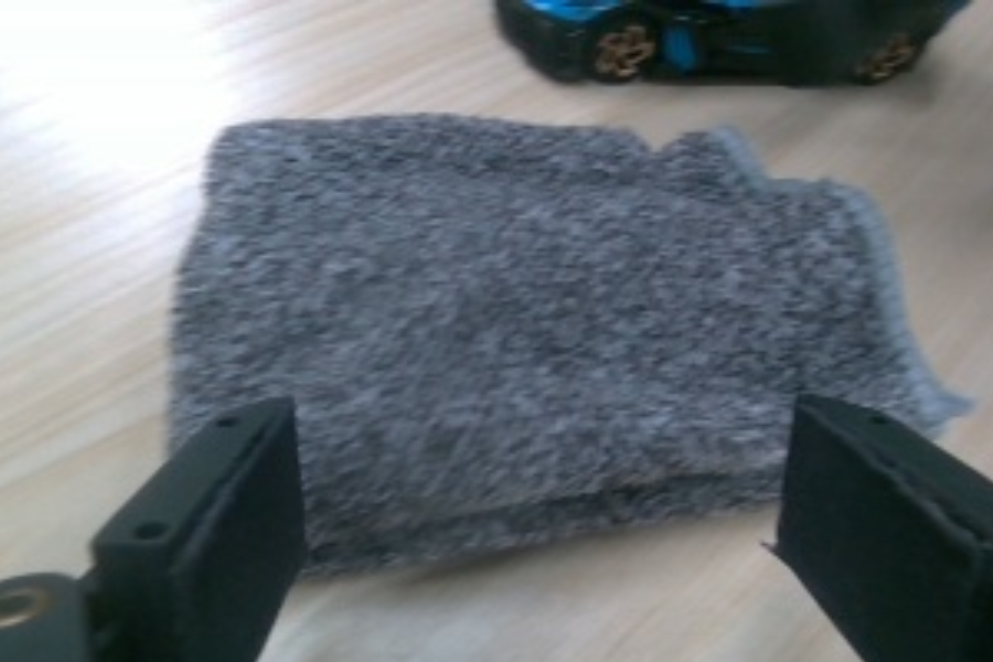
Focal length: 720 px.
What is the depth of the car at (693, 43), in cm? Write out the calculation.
Physical size ≈ 13.6 cm
Endpoints: (511, 43), (928, 43)
Size in pixels = 928 - 511 = 417 px
Depth = focal length × physical size / size in pixels = 720 × 13.6 / 417 = 23.5 cm
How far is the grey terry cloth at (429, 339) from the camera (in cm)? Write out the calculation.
Physical size ≈ 12.9 cm
Endpoints: (172, 354), (902, 313)
Size in pixels = √((902 - 172)² + (354 - 313)²) = 731 px
Depth = focal length × physical size / size in pixels = 720 × 12.9 / 731 = 12.7 cm
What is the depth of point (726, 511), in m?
0.14
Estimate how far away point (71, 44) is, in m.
0.21
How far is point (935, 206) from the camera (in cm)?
20.7
